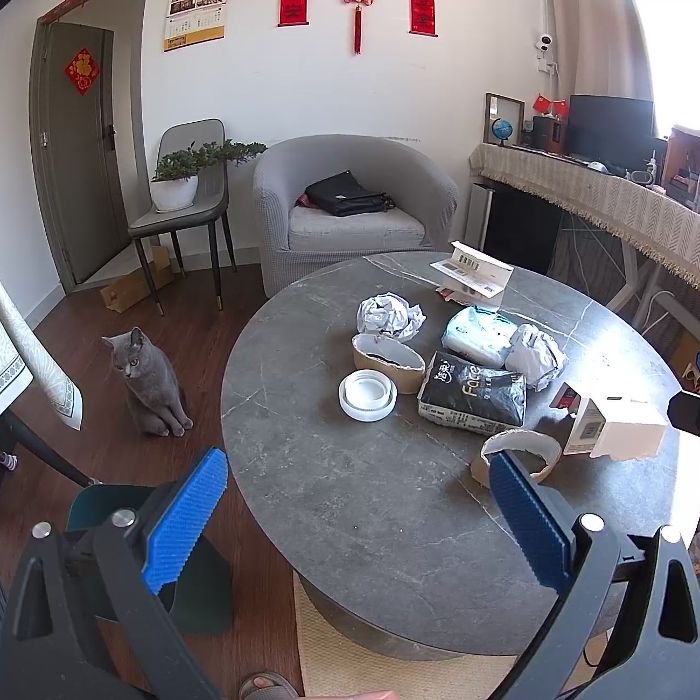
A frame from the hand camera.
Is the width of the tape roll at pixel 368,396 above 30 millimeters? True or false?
true
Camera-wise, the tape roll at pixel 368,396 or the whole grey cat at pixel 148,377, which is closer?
Depth-wise, of the tape roll at pixel 368,396 and the whole grey cat at pixel 148,377, the nearer is the tape roll.
